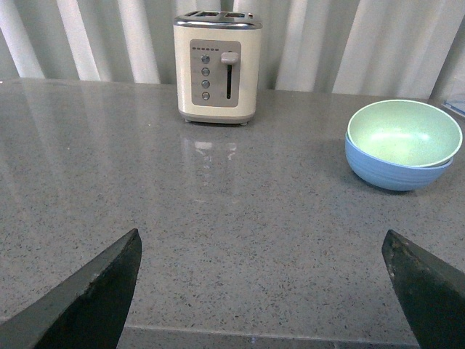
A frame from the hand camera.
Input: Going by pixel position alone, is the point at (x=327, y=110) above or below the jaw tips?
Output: Above
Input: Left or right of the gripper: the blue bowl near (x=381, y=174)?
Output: Right
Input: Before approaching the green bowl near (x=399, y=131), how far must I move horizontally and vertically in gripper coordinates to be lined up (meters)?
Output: 0.241 meters right and 0.083 meters down
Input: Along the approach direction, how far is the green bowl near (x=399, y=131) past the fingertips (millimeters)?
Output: About 328 millimeters
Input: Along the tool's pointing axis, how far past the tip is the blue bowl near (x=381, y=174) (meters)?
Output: About 0.229 meters
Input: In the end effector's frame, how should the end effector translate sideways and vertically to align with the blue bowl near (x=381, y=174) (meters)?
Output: 0.174 meters right and 0.101 meters down
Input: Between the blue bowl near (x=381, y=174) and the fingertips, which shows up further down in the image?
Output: The fingertips
